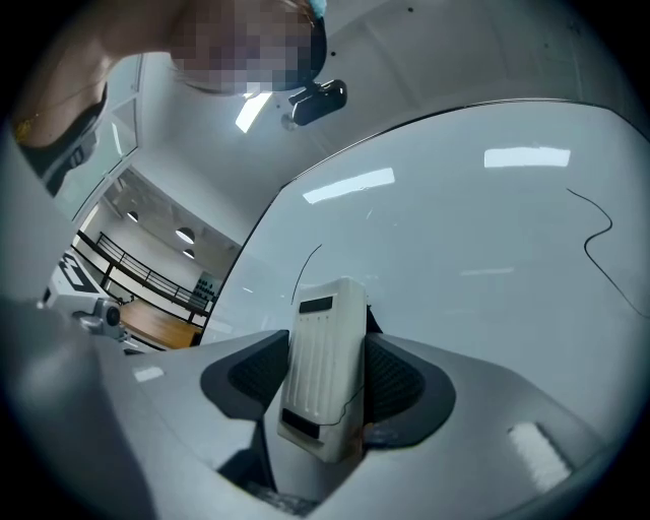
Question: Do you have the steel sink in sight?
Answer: no

